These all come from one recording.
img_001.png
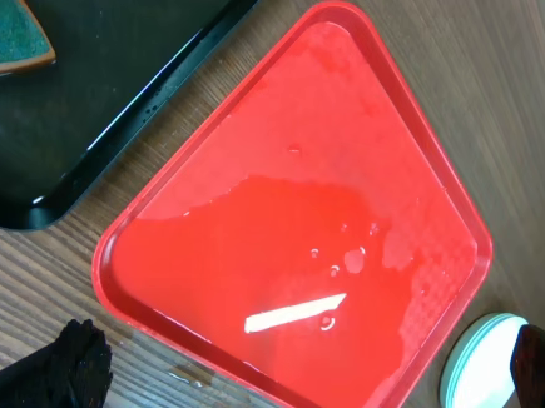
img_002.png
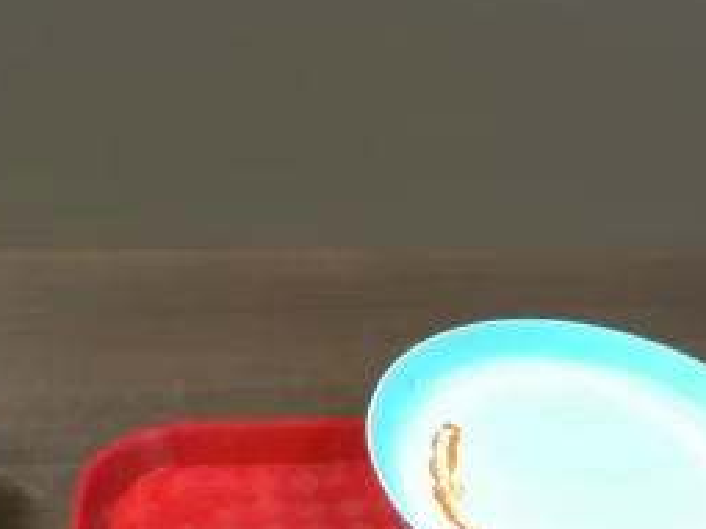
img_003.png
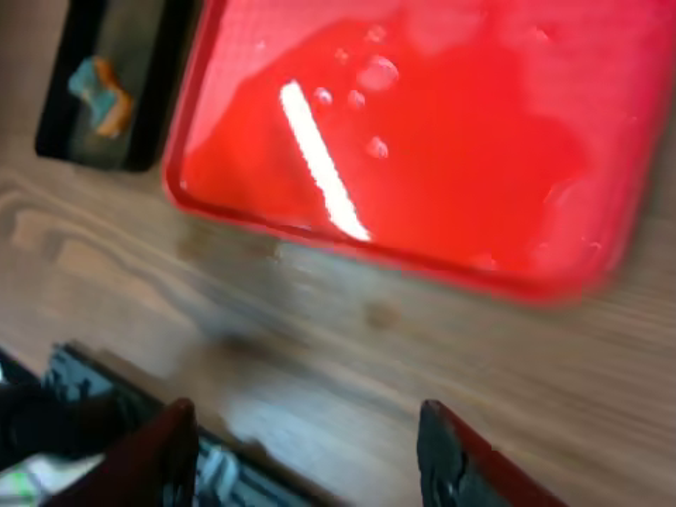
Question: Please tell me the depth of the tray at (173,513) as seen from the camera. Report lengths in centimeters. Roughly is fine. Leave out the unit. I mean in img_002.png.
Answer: 36

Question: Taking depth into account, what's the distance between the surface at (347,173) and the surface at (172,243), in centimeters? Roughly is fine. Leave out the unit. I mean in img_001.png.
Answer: 17

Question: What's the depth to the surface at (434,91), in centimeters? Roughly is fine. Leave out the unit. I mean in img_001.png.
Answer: 40

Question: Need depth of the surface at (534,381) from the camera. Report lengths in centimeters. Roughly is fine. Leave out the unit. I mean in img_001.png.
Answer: 8

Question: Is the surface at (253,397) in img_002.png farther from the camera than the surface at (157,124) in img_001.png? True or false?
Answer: true

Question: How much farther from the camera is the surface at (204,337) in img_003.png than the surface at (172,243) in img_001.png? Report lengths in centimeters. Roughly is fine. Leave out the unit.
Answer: 13

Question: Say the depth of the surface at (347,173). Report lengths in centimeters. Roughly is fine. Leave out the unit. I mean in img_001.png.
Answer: 37

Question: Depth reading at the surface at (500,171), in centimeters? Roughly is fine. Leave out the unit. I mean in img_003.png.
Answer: 33

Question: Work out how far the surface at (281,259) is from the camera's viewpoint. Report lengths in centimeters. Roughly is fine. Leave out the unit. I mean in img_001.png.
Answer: 36

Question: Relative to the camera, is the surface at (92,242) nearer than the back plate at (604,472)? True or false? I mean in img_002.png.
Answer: false

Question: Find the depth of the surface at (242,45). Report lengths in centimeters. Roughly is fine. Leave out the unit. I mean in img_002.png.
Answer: 56

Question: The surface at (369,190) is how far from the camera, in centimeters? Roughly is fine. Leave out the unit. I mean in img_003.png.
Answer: 38

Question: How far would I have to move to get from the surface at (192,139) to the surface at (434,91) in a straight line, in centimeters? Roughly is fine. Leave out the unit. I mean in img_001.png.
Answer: 26

